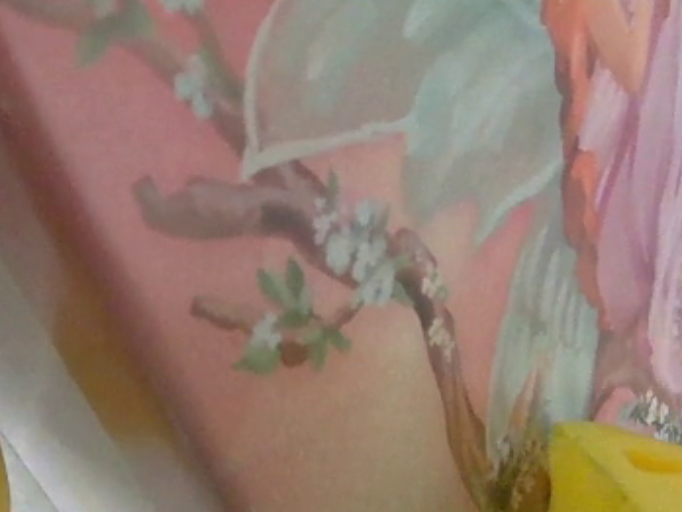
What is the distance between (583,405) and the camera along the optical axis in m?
0.10

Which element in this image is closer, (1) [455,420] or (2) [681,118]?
(1) [455,420]

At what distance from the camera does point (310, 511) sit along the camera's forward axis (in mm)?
62

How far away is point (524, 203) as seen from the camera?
0.08m

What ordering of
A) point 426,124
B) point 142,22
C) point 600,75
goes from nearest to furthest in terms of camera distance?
point 142,22 → point 426,124 → point 600,75

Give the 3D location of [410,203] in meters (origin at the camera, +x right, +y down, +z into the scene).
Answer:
(0.006, -0.005, 0.066)

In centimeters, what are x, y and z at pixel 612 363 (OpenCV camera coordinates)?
(3.5, 1.4, 10.4)

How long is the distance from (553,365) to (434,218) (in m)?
0.03

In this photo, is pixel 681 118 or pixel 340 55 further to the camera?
pixel 681 118

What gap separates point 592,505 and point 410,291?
0.113 ft

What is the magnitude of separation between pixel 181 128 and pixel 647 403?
9.2 centimetres

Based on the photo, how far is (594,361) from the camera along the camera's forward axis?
0.10m

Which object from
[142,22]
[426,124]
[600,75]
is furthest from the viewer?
[600,75]

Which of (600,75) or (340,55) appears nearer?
(340,55)

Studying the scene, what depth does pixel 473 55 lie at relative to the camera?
0.222 feet

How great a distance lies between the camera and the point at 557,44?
0.256 ft

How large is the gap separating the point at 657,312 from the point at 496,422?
42 mm

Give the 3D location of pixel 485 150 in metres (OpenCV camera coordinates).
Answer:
(0.013, -0.010, 0.072)

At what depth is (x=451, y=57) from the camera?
0.07 metres

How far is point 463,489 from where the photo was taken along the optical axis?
79mm

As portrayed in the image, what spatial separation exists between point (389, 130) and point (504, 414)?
3.7 centimetres

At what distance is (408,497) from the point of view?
71 millimetres
